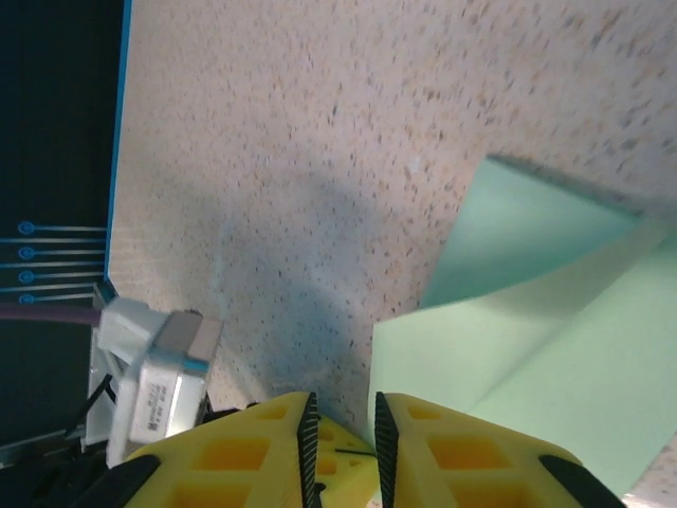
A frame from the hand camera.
how far away is the spot at pixel column 26, row 160 from the camera in this shot
Give it in centimeters. No need to be exact. Return JSON. -> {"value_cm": 52}
For the spot at pixel column 61, row 54 and the spot at pixel column 602, row 430, how much farther from the camera is the first, in centimeters? No need to be exact. Return JSON. -> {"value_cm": 36}
farther from camera: the spot at pixel column 349, row 348 or the spot at pixel column 507, row 197? Return JSON. -> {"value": "spot at pixel column 349, row 348"}
Estimate depth: the spot at pixel column 437, row 393. Give it in centimeters. No need to be exact. Return JSON. -> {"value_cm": 18}
How much distance separates the camera from the spot at pixel column 19, row 112, in centimeters? No need to be exact. Return JSON. -> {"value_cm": 50}
Distance between the spot at pixel column 26, row 160 and the spot at pixel column 61, row 54 please
Give it in centimeters. No need to be exact. Return JSON. -> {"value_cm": 14}
The spot at pixel column 349, row 348 from the spot at pixel column 507, row 197, distance, in centimeters? No need to be exact. Return JSON. -> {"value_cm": 11}
